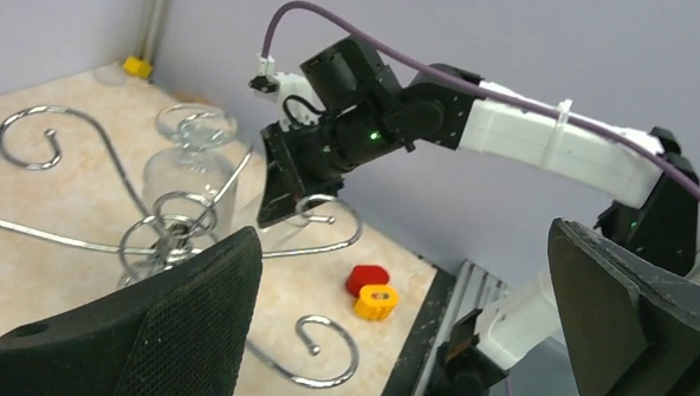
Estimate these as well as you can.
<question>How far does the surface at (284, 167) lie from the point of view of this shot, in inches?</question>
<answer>21.4 inches, roughly.</answer>
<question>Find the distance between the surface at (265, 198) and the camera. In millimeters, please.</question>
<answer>Its depth is about 595 millimeters.</answer>
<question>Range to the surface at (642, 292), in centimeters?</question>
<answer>8.7 centimeters from the camera.</answer>
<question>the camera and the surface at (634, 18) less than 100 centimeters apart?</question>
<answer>Yes</answer>
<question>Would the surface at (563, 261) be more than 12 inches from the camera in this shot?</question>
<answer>No</answer>
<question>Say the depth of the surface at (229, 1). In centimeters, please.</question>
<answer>I'd say 91.2 centimeters.</answer>
